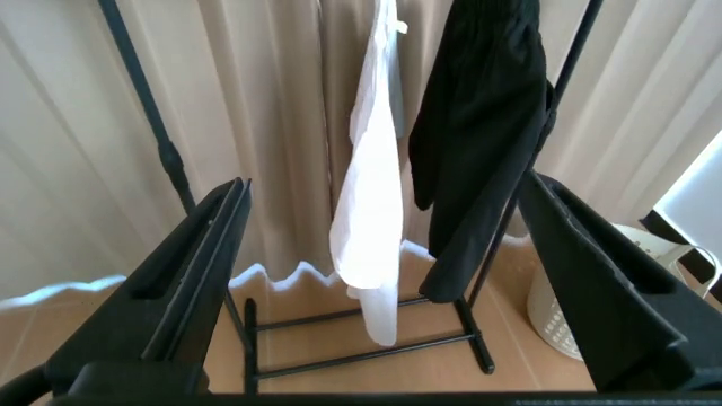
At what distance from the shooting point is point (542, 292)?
1010mm

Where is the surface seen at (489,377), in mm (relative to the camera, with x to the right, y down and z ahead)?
(353, 469, 974)

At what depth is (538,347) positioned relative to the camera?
1037mm

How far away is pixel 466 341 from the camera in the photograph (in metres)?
1.050

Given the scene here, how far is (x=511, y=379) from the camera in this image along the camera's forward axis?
38.17 inches

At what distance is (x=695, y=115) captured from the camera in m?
1.032

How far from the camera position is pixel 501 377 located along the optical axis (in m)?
0.974

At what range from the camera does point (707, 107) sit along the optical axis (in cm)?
101.6

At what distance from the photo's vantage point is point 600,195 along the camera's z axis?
4.060ft

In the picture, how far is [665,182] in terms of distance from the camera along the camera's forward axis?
1.216 meters
